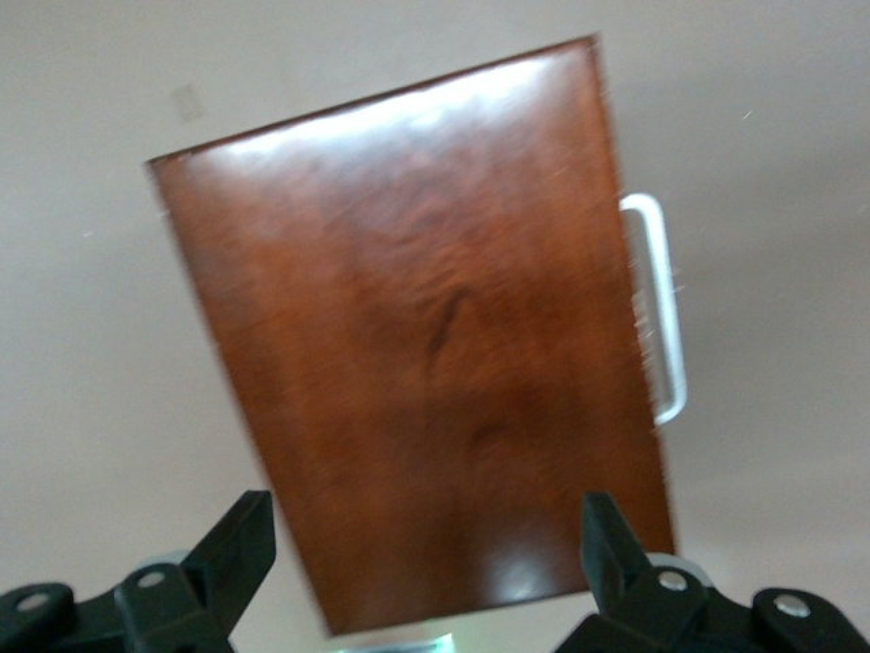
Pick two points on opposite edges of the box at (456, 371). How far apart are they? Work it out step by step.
True span ≈ 34.6 cm
Endpoints: (377, 96), (522, 602)
Span in the image = √((522 − 377)² + (602 − 96)²) = 526 px
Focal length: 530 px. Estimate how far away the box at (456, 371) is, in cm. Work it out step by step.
Depth = focal length × true span / span in the image = 530 × 34.6 / 526 = 34.9 cm
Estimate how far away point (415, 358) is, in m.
0.322
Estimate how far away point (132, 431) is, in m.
0.578
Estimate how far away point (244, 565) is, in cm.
13.2
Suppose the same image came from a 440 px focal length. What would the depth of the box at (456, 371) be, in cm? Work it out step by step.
Depth = focal length × true span / span in the image = 440 × 34.6 / 526 = 28.9 cm
